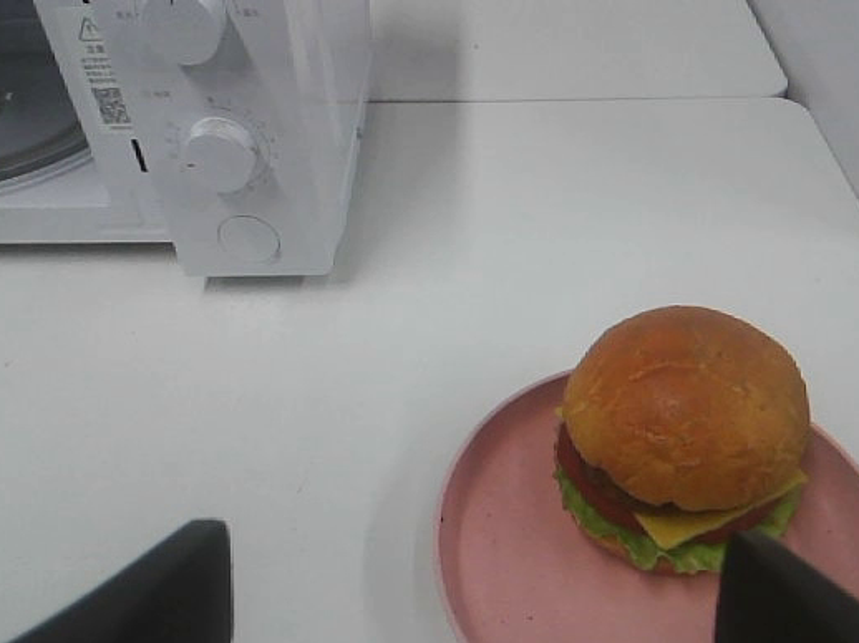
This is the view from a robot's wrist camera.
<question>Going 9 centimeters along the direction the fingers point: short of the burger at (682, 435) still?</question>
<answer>Yes</answer>
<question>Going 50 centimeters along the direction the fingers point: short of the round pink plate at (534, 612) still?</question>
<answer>No</answer>
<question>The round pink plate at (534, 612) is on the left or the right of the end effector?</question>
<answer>Right</answer>
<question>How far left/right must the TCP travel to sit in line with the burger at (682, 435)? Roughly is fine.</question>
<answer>Right 8 centimeters</answer>
